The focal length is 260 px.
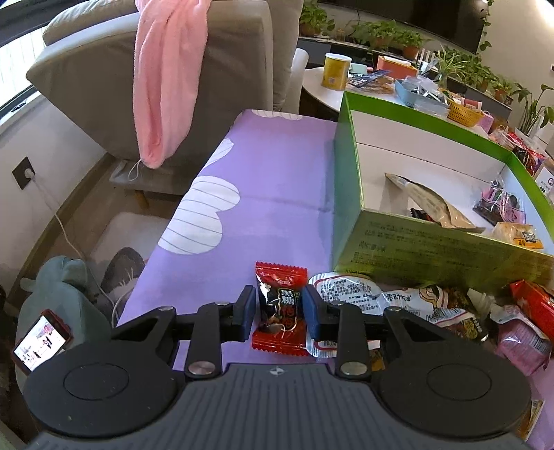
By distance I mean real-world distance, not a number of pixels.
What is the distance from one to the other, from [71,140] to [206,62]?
0.872 metres

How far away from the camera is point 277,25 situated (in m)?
0.351

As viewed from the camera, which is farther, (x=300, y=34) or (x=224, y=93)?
(x=300, y=34)

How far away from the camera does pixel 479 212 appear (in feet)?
0.807

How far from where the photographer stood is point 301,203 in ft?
0.757

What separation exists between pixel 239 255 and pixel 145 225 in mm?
791

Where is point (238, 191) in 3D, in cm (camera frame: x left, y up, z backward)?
(3.4, 3.8, -23.5)

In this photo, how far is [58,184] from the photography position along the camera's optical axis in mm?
751

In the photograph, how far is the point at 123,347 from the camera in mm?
62

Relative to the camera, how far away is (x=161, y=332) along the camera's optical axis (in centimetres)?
7.5

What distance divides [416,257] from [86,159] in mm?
1249

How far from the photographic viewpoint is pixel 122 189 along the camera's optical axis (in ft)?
3.143

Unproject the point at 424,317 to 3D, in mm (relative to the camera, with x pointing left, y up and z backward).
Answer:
(-88, -51, -130)

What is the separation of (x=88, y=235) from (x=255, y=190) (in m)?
0.901

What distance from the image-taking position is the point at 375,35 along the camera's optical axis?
63.15 inches

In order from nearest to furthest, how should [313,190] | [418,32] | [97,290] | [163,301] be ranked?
1. [163,301]
2. [313,190]
3. [97,290]
4. [418,32]

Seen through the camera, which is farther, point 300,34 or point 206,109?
point 300,34

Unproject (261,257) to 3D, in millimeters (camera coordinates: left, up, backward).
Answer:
(11, -18, -191)

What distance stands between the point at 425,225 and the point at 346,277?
0.061 metres

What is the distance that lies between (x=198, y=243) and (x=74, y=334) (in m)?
0.452

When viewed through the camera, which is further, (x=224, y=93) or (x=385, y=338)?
(x=224, y=93)

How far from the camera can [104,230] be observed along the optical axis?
0.823 m

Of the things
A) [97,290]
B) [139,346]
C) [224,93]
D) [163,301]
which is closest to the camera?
[139,346]
